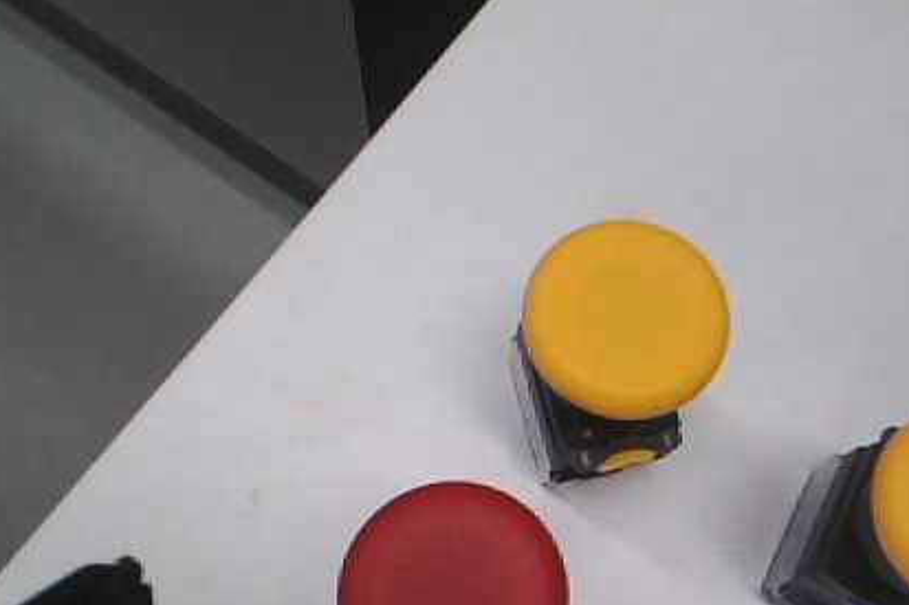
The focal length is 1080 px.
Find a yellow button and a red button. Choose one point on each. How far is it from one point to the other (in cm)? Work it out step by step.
Yellow button: pixel (626, 324), depth ≈ 19.3 cm
Red button: pixel (454, 588), depth ≈ 17.8 cm
Gap in the image plane ≈ 5.3 cm
Depth gap = 19.3 - 17.8 = 1.5 cm
Distance = √(gap in the image plane² + depth gap²) = √(5.3² + 1.5²) = 5.5 cm
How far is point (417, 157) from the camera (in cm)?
28.2
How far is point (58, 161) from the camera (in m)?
1.05
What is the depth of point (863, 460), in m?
0.23
